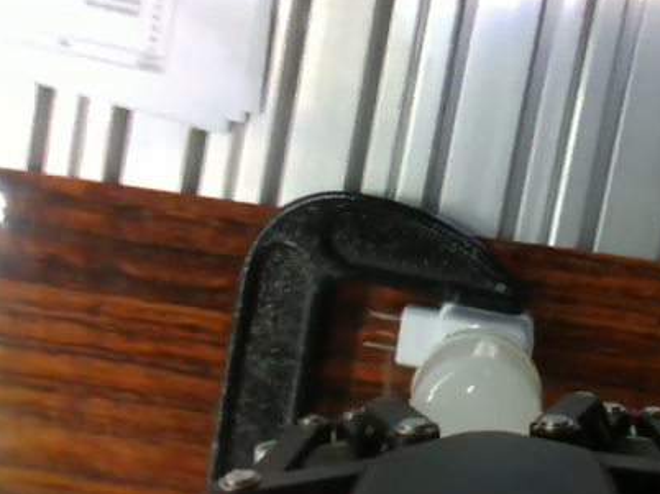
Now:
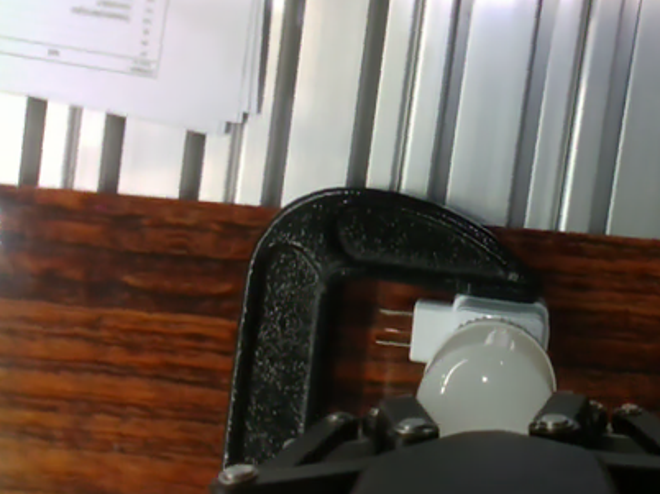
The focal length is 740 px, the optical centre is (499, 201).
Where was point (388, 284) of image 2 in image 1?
[379, 288]
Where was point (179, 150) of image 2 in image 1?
[182, 145]
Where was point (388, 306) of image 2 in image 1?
[378, 309]
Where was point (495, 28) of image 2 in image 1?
[496, 42]
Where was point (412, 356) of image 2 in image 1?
[399, 360]
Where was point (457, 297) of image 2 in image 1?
[444, 305]
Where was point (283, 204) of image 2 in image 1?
[280, 204]
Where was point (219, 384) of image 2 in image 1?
[211, 375]
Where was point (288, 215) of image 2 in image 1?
[285, 216]
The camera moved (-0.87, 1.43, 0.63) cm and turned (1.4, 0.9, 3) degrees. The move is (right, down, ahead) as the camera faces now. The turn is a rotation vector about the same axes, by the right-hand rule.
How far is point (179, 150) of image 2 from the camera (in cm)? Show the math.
In image 1: (182, 145)
Lens distortion: small
Corrected for the turn = (182, 145) rotated by (-1.4, -0.9, -3) degrees = (167, 180)
Parallax in y = 180 − 150 = 30 px
Pixels from centre = 180 − 201 = -21 px
Depth = (focal length × move down − pixels from centre × move ahead) ÷ parallax = (740 × 1.43 − (-21) × 0.63) ÷ 30 = (1058.2 − (-13.23)) ÷ 30 = 1071.43 ÷ 30 = 35.7 cm
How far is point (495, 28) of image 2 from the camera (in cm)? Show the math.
In image 1: (496, 42)
Lens distortion: small
Corrected for the turn = (496, 42) rotated by (-1.4, -0.9, -3) degrees = (477, 61)
Parallax in y = 61 − 28 = 33 px
Pixels from centre = 61 − 201 = -140 px
Depth = (focal length × move down − pixels from centre × move ahead) ÷ parallax = (740 × 1.43 − (-140) × 0.63) ÷ 33 = (1058.2 − (-88.2)) ÷ 33 = 1146.4 ÷ 33 = 34.7 cm
